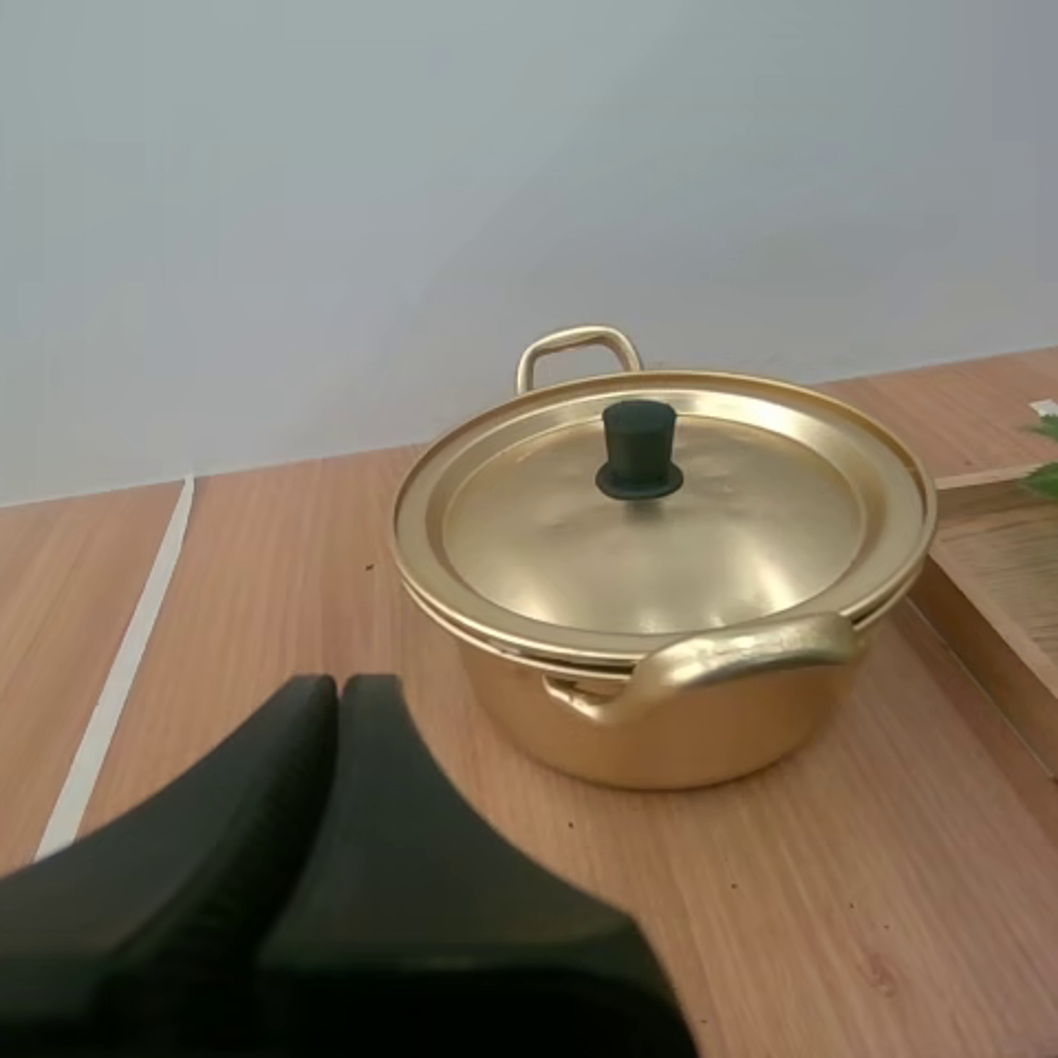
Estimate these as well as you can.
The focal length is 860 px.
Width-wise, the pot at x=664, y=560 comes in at 17 centimetres.
